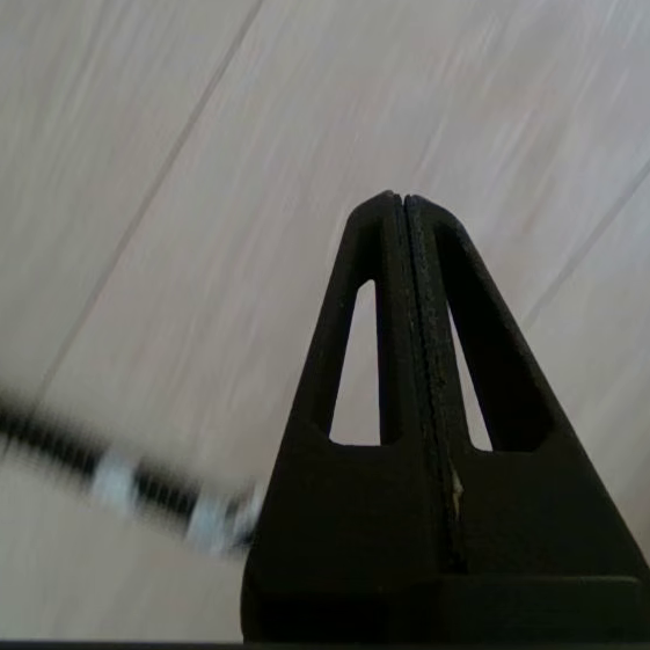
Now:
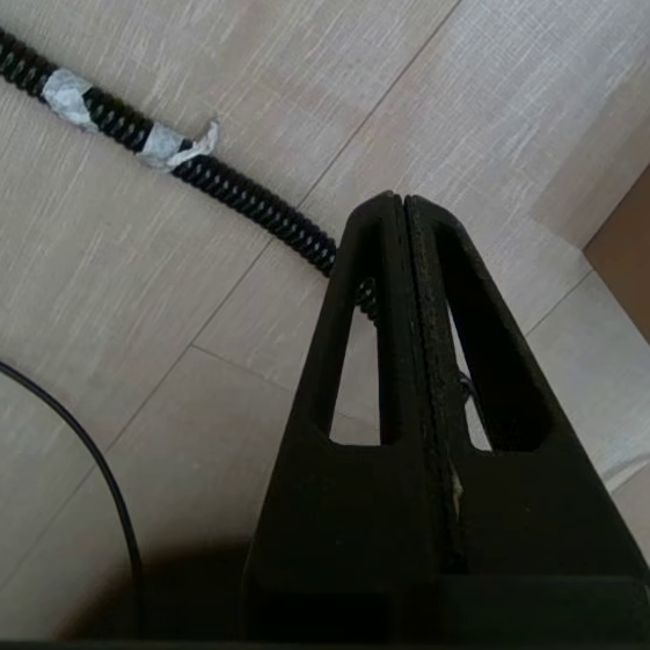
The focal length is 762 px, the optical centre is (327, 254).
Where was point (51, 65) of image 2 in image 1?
[104, 443]
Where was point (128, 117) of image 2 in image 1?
[177, 484]
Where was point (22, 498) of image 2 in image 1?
out of view
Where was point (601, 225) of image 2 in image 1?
out of view
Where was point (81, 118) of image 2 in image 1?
[133, 491]
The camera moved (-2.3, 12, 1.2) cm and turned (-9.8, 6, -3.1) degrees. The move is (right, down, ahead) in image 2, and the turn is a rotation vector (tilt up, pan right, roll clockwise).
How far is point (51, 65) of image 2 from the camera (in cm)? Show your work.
Same point in image 1: (104, 443)
Lens distortion: small
Without the rotation = (104, 443) rotated by (9.8, -6, 3.1) degrees = (15, 299)
Disparity in y = 299 - 65 = 234 px
Pixels from centre = 299 - 254 = 45 px
Depth = (focal length * move down - pixels from centre * move ahead) / disparity = (762 * 12 - 45 * 1.2) / 234 = (9144 - 54) / 234 = 9090 / 234 = 38.8 cm
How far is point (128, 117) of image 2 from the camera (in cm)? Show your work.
Same point in image 1: (177, 484)
Lens distortion: small
Without the rotation = (177, 484) rotated by (9.8, -6, 3.1) degrees = (90, 341)
Disparity in y = 341 - 117 = 224 px
Pixels from centre = 341 - 254 = 87 px
Depth = (focal length * move down - pixels from centre * move ahead) / disparity = (762 * 12 - 87 * 1.2) / 224 = (9144 - 104.4) / 224 = 9039.6 / 224 = 40.4 cm
